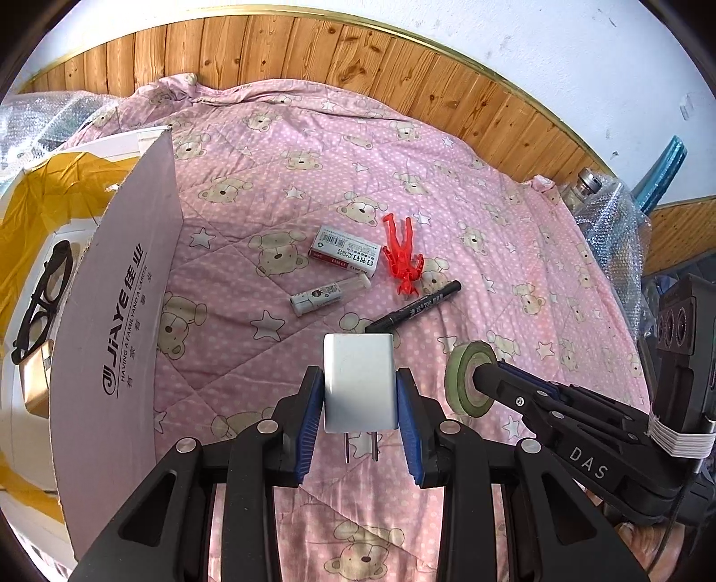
Input: Which is farther out, the spot at pixel 299,158 or the spot at pixel 296,358? Tell me briefly.
Output: The spot at pixel 299,158 is further away.
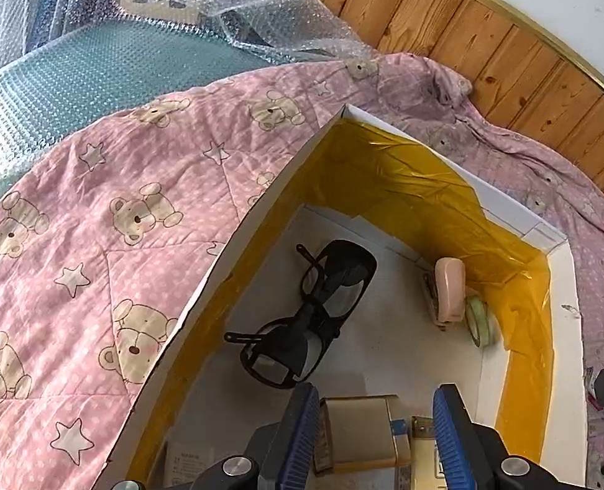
Input: Which is farther out, the spot at pixel 598,104 or the spot at pixel 252,271? Tell me briefly.
Output: The spot at pixel 598,104 is further away.
